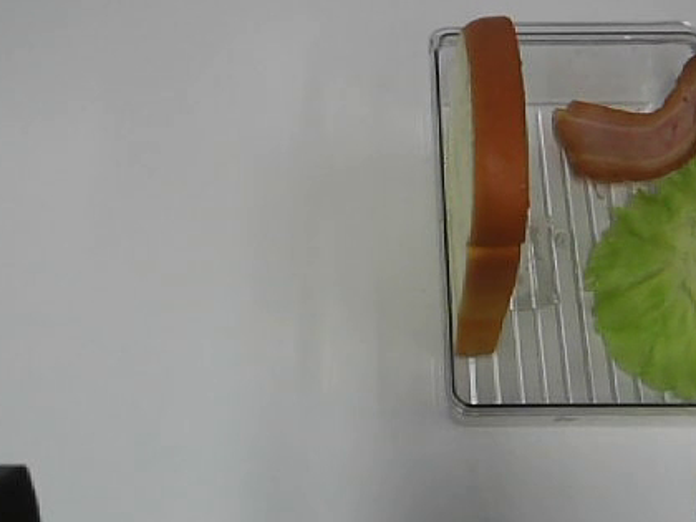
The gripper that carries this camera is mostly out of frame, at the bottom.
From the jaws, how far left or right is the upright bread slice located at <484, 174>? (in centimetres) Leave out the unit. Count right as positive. 4.2
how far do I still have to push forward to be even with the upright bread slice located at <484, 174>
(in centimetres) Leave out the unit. 17.7
